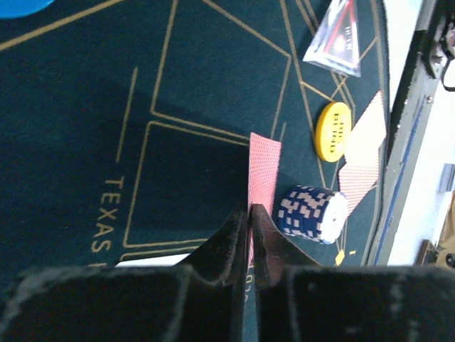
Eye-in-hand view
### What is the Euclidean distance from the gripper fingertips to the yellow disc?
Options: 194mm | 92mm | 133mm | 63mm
133mm

